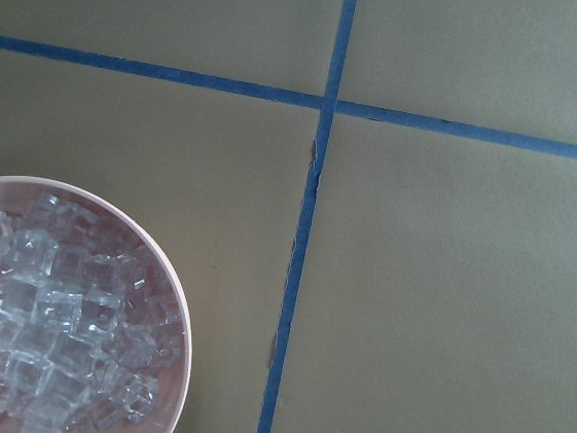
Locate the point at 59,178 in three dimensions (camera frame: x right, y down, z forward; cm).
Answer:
(-17.7, -2.9, 36.3)

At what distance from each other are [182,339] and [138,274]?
2.10 inches

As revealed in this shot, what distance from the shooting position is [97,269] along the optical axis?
31.1cm

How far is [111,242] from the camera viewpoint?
1.033 feet

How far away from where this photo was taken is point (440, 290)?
36.7 cm

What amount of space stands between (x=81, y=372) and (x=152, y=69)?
224mm

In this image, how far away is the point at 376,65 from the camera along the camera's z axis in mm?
365

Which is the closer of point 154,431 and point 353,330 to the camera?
point 154,431

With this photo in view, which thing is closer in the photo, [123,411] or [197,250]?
[123,411]

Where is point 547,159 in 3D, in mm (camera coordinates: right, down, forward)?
(197, -43, 366)

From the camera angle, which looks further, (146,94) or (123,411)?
(146,94)

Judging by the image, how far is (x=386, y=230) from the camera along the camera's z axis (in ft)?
1.20

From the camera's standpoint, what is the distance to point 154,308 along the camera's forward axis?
31.5 centimetres

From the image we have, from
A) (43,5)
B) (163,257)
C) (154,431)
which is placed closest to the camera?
(163,257)

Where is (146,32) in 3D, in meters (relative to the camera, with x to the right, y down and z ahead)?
(-0.109, -0.141, 0.364)

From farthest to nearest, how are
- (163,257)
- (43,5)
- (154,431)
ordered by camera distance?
(43,5)
(154,431)
(163,257)

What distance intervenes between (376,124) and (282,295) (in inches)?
5.89

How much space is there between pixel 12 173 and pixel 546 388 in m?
0.44

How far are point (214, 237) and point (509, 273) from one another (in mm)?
228

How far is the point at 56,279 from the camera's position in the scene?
30.4 centimetres

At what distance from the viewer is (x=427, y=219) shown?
366 mm

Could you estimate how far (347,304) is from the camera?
36.6 centimetres

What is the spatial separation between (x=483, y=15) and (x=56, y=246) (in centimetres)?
35.0
